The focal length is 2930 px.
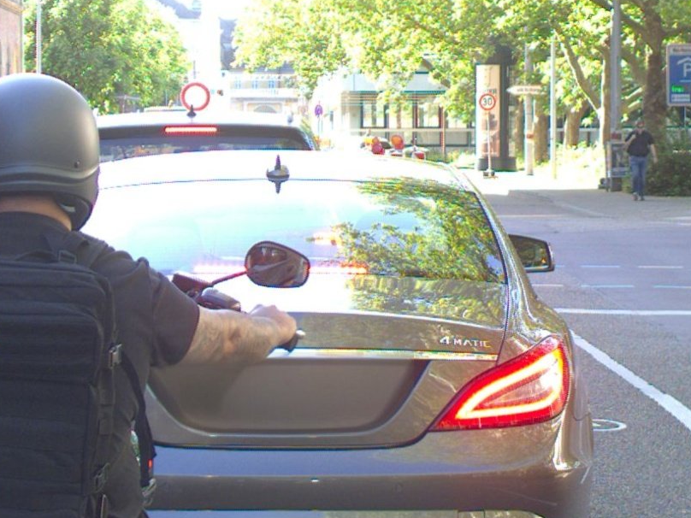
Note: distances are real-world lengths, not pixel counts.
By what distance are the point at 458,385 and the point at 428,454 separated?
203 mm

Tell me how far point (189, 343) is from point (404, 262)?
364 centimetres

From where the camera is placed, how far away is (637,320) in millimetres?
23787

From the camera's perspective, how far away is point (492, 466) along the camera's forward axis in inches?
316

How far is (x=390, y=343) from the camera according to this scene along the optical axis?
8032 millimetres

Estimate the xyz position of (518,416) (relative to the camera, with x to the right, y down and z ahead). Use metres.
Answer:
(0.47, 0.43, 8.05)

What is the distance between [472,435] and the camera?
801cm

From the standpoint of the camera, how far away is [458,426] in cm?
799

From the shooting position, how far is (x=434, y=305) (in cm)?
829

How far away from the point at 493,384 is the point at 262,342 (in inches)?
102

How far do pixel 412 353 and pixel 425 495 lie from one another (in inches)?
17.0

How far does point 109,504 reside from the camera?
193 inches

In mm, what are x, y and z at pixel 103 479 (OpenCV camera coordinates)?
(-403, 363, 4874)

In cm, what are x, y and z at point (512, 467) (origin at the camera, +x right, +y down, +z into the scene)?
(46, 56, 802)

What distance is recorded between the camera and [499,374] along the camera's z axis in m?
8.05

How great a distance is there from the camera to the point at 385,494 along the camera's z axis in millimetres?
7880

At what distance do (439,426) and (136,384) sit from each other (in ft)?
10.1
